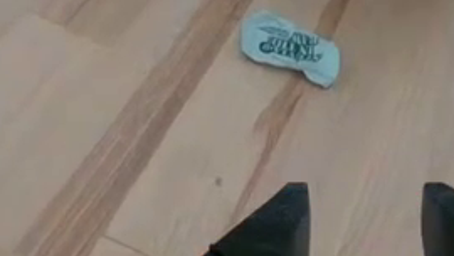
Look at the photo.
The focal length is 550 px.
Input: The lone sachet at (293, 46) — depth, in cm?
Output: I'd estimate 28.5 cm.
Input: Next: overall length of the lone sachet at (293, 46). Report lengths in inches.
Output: Roughly 2.1 in at its longest.
